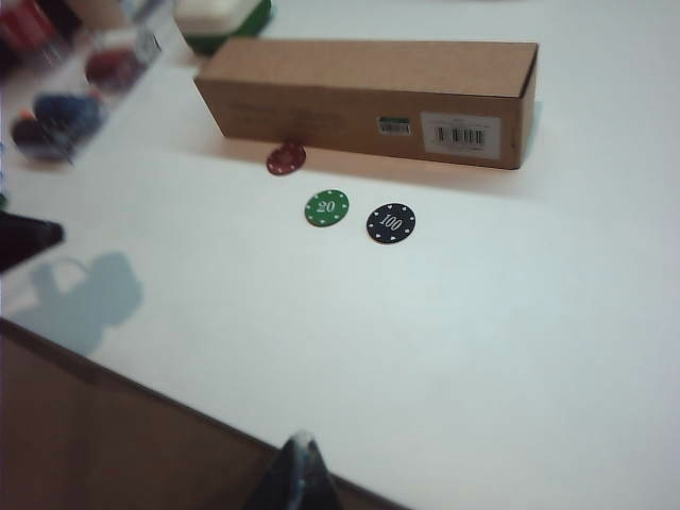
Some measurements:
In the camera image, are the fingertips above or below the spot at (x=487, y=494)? The fingertips appear above the spot at (x=487, y=494) in the camera image.
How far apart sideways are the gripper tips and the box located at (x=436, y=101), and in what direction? Best guess: 0.069 metres to the right.
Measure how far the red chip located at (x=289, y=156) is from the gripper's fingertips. 0.380 metres.
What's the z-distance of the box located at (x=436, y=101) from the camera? The box located at (x=436, y=101) sits about 0.354 metres away.
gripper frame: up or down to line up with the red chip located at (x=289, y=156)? In gripper coordinates, pointing straight at the red chip located at (x=289, y=156) requires the gripper to move down.
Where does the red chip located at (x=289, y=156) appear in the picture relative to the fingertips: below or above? In the picture, the red chip located at (x=289, y=156) is above the fingertips.
